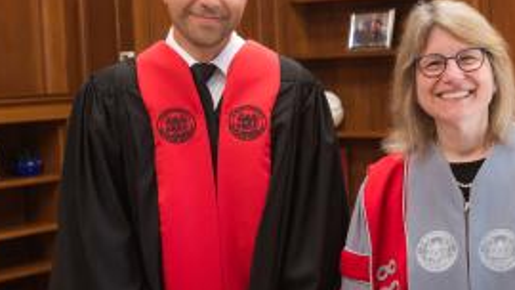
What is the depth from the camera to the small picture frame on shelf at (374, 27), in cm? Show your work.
Edges: (348, 29), (394, 29)
Actual size parallel to the image plane ≈ 26.3 cm
Size in the image = 394 - 348 = 46 px
Focal length ≈ 1130 px
Distance from the camera = focal length × actual size / size in the image = 1130 × 26.3 / 46 = 646.1 cm
